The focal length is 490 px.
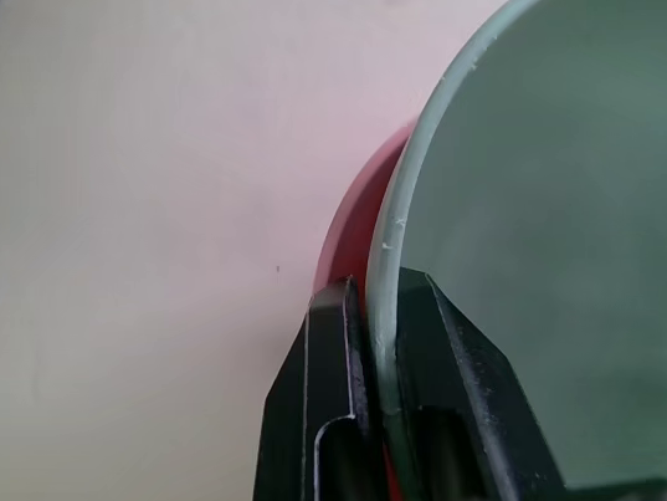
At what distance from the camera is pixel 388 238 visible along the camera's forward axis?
75mm

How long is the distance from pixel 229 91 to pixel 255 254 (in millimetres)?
63

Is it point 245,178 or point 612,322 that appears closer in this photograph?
point 612,322

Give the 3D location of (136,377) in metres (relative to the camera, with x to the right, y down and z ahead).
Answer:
(-0.067, 0.043, 0.164)

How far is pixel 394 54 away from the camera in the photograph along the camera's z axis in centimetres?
20.3

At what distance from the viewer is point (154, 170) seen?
174 mm

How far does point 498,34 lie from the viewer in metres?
0.073

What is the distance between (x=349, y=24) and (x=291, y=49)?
28 millimetres

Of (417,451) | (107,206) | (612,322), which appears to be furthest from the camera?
(107,206)

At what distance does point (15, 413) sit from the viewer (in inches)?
6.15

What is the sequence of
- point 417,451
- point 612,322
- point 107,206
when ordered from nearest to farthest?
point 417,451, point 612,322, point 107,206

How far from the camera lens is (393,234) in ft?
0.248

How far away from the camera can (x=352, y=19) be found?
0.205 m

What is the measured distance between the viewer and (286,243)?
180 millimetres

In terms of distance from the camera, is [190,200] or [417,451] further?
[190,200]

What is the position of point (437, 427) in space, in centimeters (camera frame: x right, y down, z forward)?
(1.3, 2.2, 6.2)

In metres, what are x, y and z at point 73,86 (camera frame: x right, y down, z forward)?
(-0.094, -0.059, 0.175)

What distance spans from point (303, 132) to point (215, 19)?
0.058 metres

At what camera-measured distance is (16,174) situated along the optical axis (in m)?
0.167

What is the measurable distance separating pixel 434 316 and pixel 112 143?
0.478ft

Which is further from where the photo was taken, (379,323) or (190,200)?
(190,200)

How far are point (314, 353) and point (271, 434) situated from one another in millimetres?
13

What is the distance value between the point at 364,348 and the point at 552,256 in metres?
0.073
